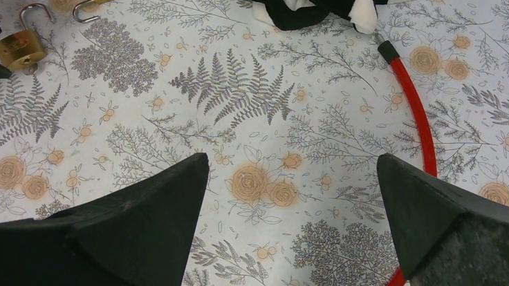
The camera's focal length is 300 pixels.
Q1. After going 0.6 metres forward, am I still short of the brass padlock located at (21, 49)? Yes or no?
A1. No.

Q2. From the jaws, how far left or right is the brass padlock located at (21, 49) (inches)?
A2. Approximately 13.5 inches left.

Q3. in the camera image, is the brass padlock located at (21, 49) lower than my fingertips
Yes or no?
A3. No.

